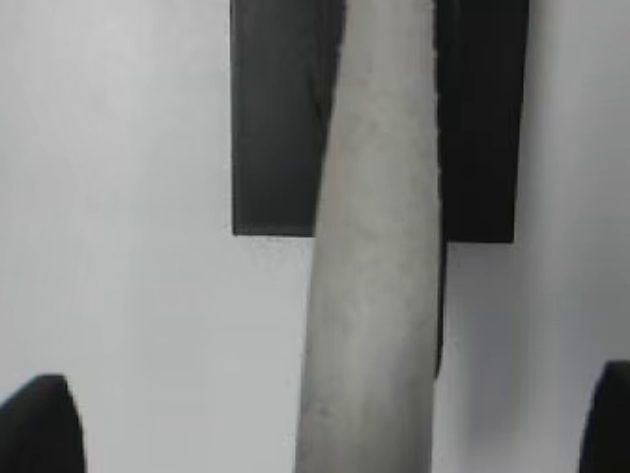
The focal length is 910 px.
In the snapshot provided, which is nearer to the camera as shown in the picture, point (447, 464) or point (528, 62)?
point (528, 62)

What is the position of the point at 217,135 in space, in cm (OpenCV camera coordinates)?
(-2.7, -2.9, 26.0)

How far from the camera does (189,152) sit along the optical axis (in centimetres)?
26.2

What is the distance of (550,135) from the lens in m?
0.255

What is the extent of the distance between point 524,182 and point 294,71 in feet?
0.236

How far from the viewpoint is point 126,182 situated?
0.869 feet

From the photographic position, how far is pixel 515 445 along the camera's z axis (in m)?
0.277

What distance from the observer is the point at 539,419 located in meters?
0.275

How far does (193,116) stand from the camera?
0.852 feet

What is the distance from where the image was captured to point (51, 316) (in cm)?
27.5

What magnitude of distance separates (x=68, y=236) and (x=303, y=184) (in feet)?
0.232

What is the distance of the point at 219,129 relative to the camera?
0.260 meters

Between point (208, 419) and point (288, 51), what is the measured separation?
11.3 centimetres

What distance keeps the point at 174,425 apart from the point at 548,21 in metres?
0.161

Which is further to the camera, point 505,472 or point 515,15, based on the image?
point 505,472

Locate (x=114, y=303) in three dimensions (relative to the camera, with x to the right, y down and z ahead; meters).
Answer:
(-0.059, 0.020, 0.273)

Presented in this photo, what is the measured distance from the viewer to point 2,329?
10.90 inches

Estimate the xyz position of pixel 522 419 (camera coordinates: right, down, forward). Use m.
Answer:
(0.063, 0.055, 0.275)

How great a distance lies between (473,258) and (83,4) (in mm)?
130

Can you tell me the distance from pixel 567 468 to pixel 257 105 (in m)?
0.144

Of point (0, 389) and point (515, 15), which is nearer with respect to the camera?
point (515, 15)
